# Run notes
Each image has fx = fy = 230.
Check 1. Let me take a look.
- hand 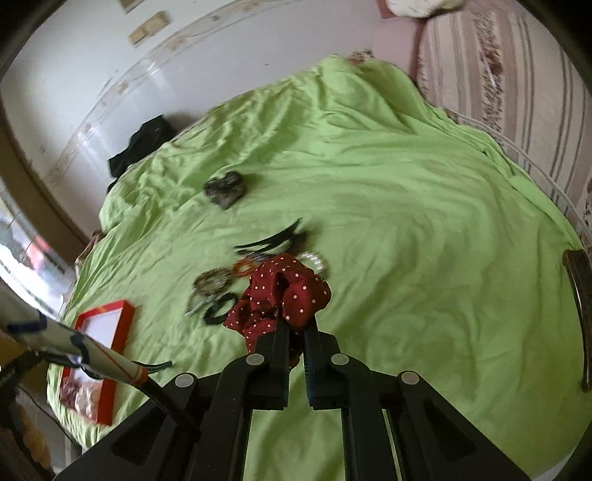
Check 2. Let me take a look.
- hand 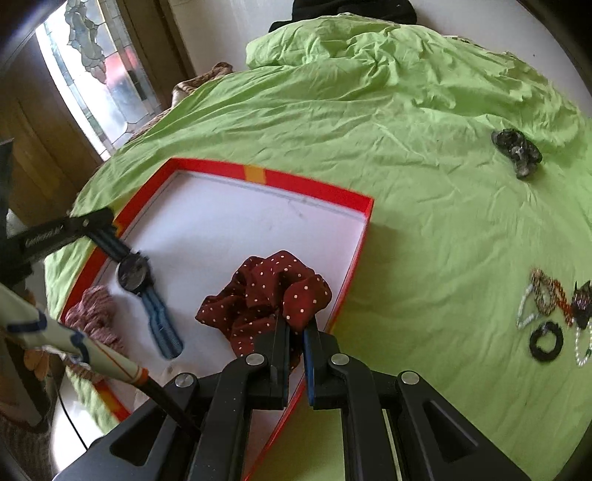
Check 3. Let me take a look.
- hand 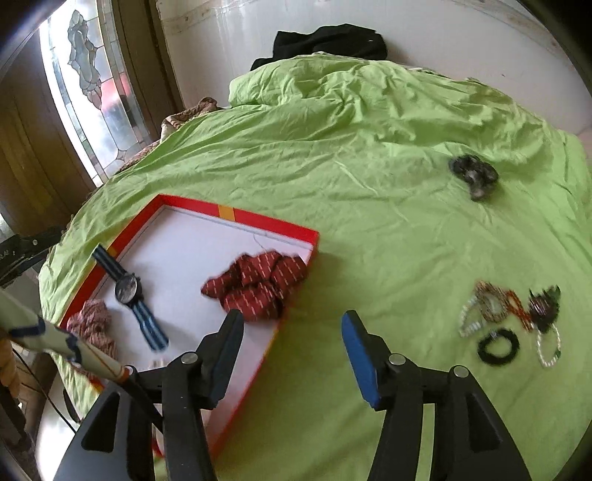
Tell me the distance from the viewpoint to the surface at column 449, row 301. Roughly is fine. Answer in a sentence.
The camera is separated from the surface at column 449, row 301 by 8 inches.
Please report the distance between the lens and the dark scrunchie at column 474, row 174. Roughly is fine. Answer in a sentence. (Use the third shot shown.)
Relative to the camera, the dark scrunchie at column 474, row 174 sits at a depth of 11 inches.
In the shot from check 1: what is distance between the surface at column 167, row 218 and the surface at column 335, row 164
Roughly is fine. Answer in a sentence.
Going straight from the surface at column 167, row 218 to the surface at column 335, row 164 covers 19 inches.
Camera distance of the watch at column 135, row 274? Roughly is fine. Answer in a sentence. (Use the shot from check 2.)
The distance from the camera to the watch at column 135, row 274 comes out to 7 inches.
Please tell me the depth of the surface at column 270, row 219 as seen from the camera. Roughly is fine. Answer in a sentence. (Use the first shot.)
The distance from the camera to the surface at column 270, row 219 comes out to 15 inches.
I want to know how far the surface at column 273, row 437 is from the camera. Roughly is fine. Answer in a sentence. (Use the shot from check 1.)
The depth of the surface at column 273, row 437 is 6 inches.
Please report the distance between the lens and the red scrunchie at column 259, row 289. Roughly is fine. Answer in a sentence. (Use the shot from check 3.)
Along the camera's viewing axis, the red scrunchie at column 259, row 289 is 7 inches out.
